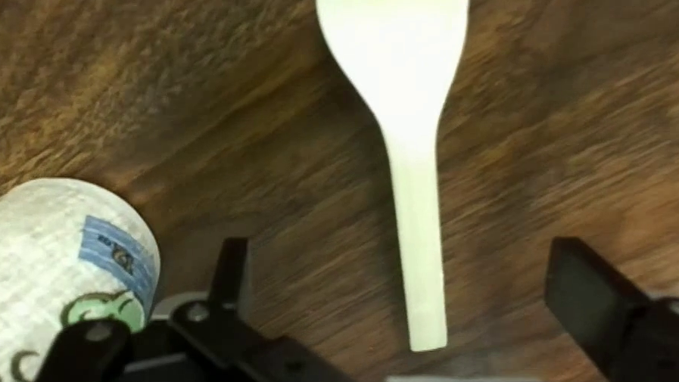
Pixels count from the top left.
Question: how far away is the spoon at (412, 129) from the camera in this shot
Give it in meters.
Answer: It's roughly 0.155 meters from the lens.

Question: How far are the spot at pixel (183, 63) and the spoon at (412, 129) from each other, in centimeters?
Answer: About 7.2 centimeters, straight-line.

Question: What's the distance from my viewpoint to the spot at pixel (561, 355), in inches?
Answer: I'd estimate 9.0 inches.

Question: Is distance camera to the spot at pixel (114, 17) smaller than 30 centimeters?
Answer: Yes

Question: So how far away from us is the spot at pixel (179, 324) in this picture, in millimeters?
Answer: 110 millimeters.

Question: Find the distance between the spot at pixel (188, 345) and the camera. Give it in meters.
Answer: It's 0.106 meters away.

